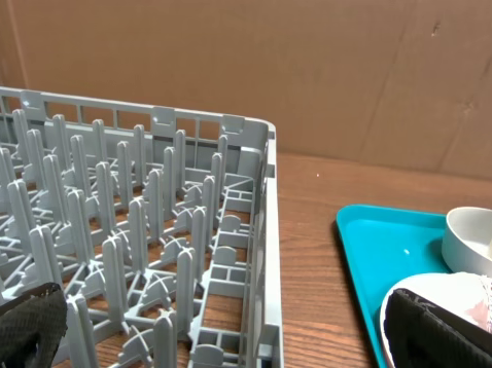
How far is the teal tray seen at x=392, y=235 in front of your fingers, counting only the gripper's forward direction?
around 275 millimeters
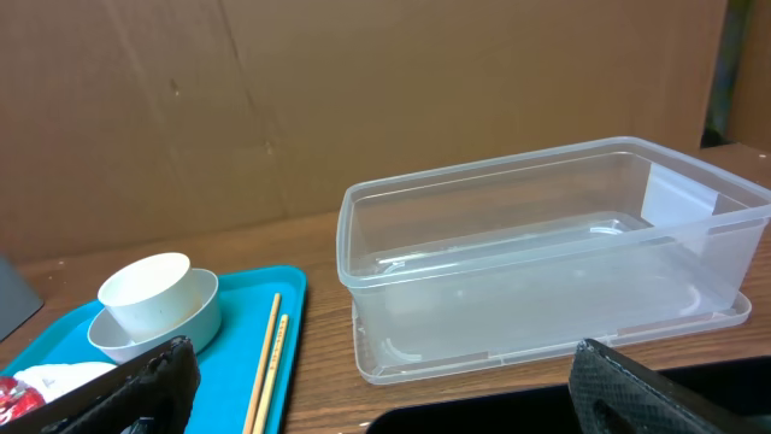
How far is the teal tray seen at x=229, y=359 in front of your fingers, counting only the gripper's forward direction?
around 205 millimeters
